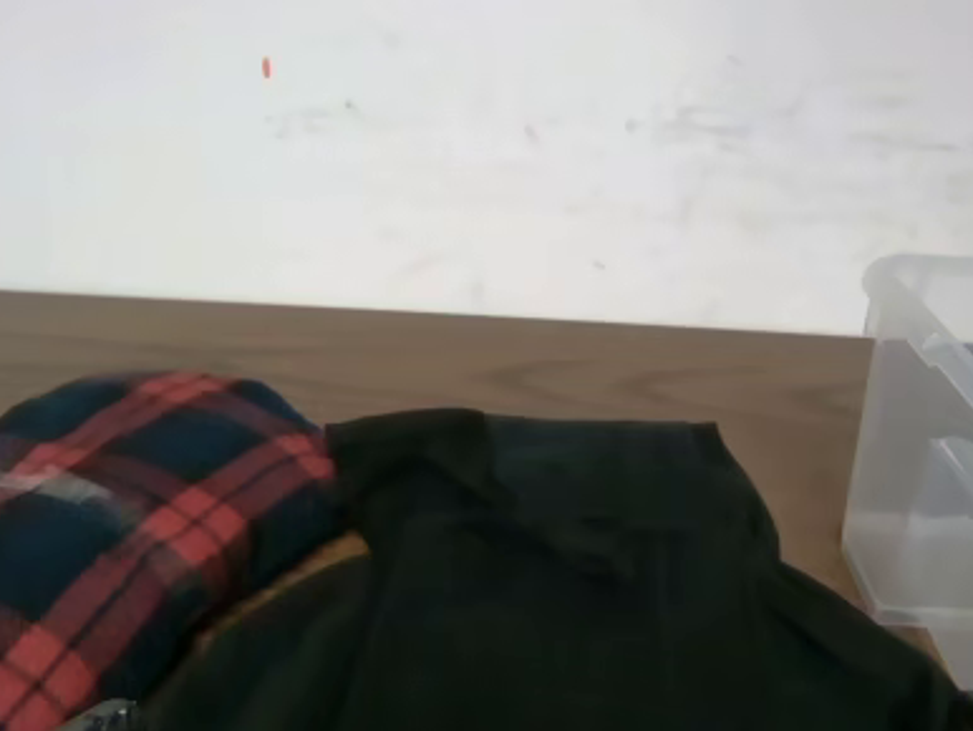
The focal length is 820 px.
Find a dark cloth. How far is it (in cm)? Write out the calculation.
Pixel: (560, 704)
Opposite edges: (205, 656), (921, 656)
Apparent span = 921 - 205 = 716 px
Actual span ≈ 24.3 cm
Depth = focal length * actual span / apparent span = 820 * 24.3 / 716 = 27.8 cm
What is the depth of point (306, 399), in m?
0.488
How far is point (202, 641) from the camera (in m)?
0.307
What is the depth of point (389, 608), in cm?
28.6
